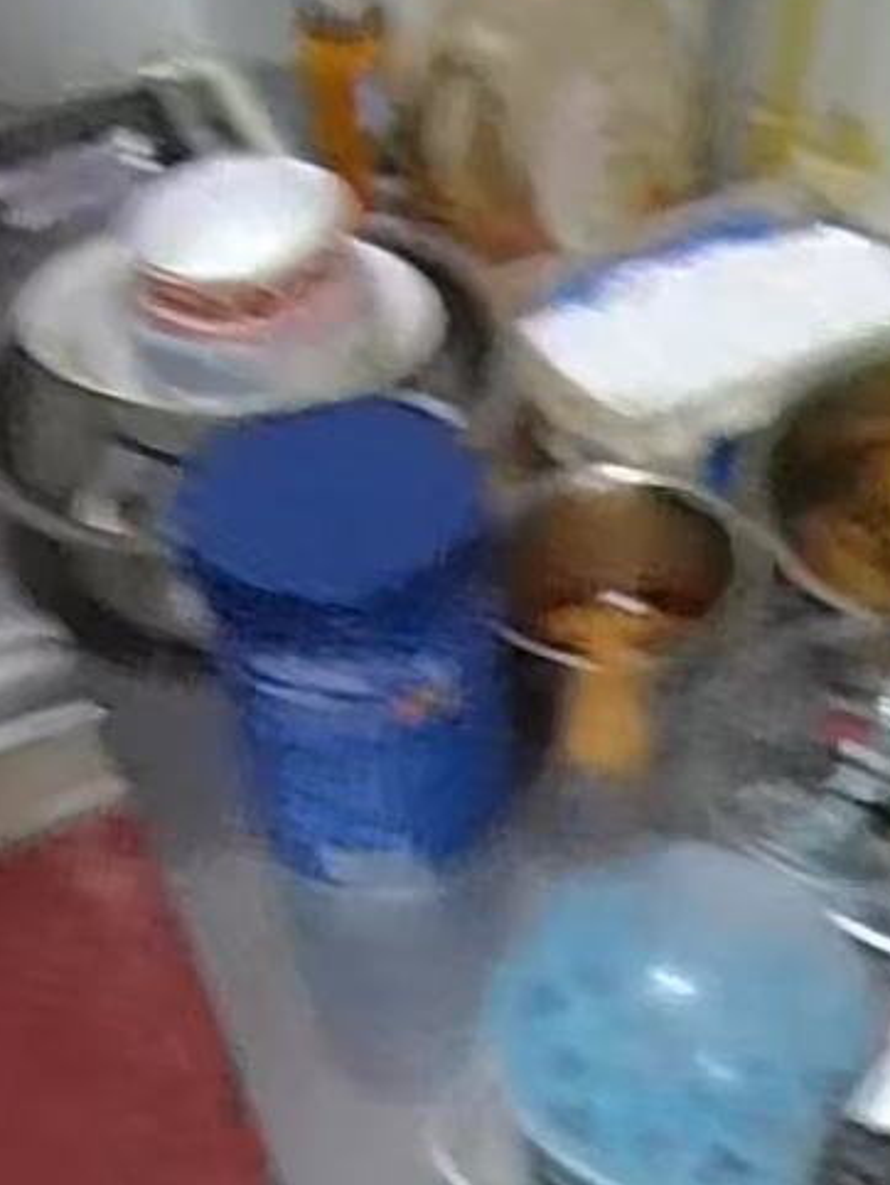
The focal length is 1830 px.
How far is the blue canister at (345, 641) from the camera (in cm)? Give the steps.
Edges: (312, 407), (399, 881)
Actual span ≈ 21.4 cm
Span in pixels = √((399 − 312)² + (881 − 407)²) = 482 px
Depth = focal length × actual span ÷ span in pixels = 1830 × 21.4 ÷ 482 = 81.2 cm
